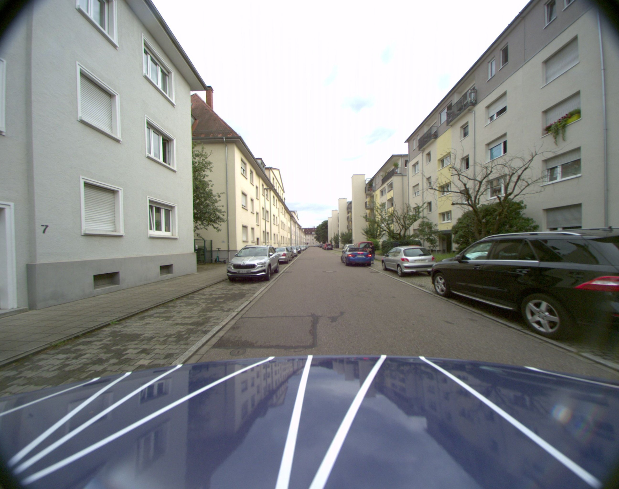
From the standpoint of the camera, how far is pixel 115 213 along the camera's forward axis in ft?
23.2

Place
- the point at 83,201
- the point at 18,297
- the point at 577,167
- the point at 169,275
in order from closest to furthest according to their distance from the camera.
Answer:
1. the point at 18,297
2. the point at 83,201
3. the point at 169,275
4. the point at 577,167

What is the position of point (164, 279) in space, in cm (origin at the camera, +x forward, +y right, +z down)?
(914, -614, 139)

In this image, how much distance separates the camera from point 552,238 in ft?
38.7

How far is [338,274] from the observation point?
12382 millimetres

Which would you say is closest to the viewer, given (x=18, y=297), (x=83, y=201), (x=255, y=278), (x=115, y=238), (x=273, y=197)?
(x=18, y=297)

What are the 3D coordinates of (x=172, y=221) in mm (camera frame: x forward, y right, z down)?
(9992, -6366, -1146)

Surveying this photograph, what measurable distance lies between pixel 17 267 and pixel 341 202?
69444 mm

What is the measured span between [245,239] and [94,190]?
14.7 meters

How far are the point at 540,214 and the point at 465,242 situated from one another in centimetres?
392

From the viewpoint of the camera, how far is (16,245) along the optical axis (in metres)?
4.75

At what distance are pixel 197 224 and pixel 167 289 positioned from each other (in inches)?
327

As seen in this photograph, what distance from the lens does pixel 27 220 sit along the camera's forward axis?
16.0ft

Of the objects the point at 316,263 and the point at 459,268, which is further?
the point at 316,263

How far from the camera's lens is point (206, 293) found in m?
7.90

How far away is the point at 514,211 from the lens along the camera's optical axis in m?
11.9

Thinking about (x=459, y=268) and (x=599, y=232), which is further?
(x=599, y=232)

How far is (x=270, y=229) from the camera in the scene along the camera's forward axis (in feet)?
107

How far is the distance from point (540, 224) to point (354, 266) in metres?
10.8

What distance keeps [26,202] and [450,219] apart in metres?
25.5

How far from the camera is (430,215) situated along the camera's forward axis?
23928mm

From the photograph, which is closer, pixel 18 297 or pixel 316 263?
pixel 18 297

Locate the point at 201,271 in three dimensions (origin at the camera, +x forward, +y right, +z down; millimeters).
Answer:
(13205, -6646, 1515)
